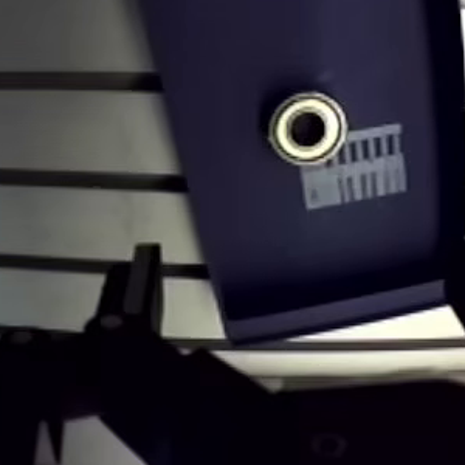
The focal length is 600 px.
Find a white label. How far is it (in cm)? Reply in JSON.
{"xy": [360, 175], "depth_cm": 27.6}
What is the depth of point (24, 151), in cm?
27.9
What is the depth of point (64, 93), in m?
0.267
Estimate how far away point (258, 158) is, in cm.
27.2
